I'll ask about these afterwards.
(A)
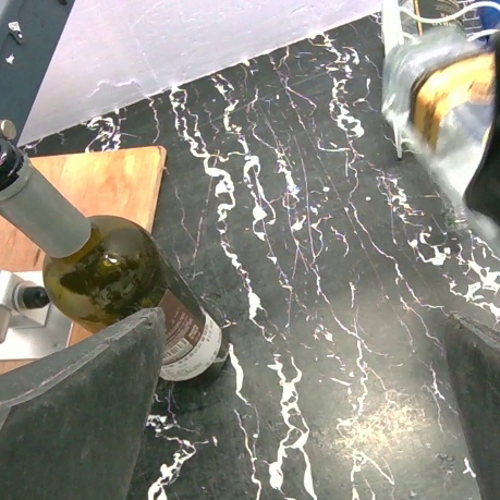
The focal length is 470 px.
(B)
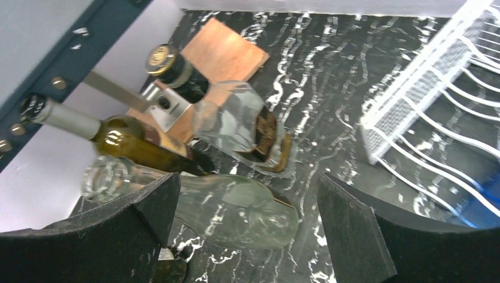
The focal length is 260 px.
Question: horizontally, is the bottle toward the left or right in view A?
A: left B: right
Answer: A

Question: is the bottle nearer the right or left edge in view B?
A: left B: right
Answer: A

